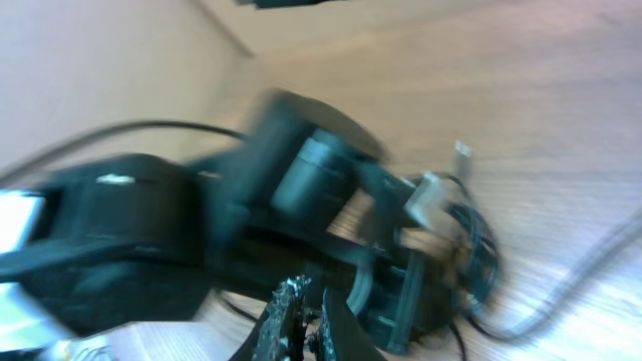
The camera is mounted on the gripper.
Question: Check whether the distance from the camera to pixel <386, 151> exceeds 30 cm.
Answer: Yes

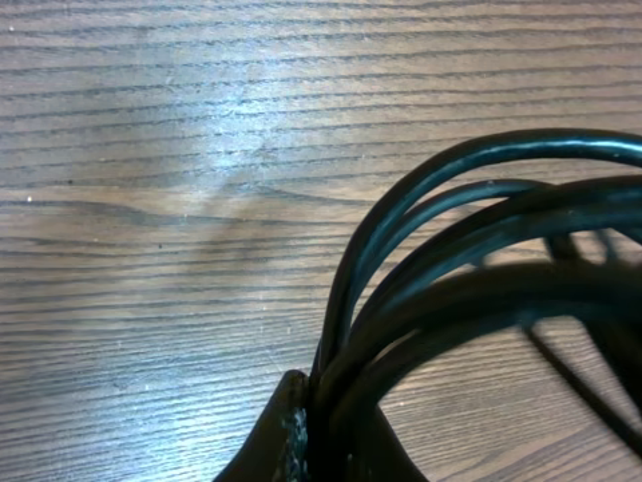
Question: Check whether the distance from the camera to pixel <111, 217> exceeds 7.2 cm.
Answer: Yes

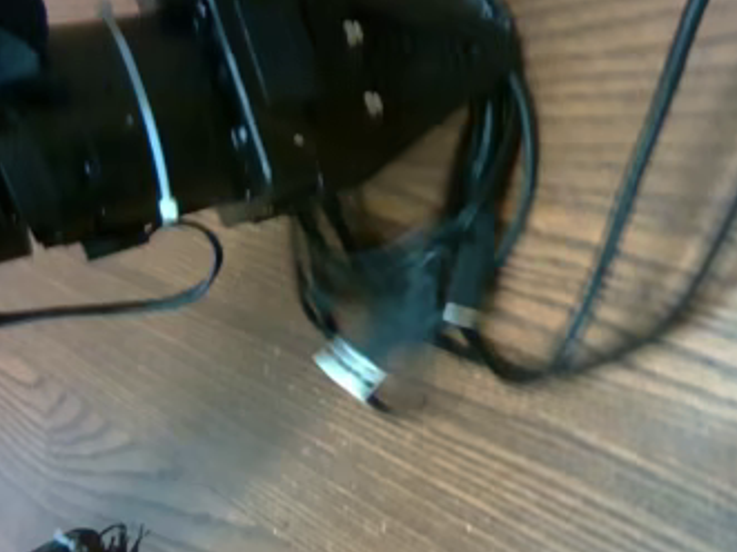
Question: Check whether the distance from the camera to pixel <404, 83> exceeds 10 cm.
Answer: Yes

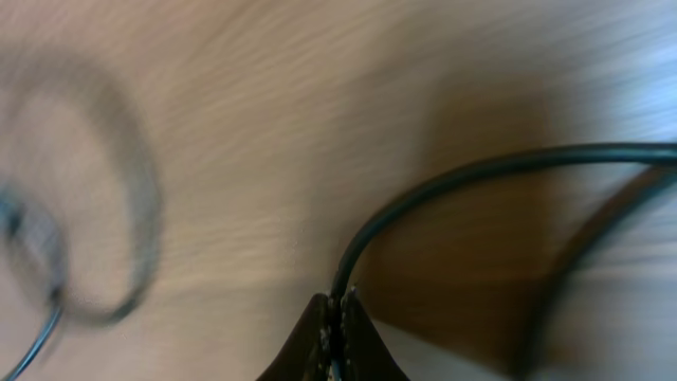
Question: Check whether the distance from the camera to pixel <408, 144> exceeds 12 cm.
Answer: No

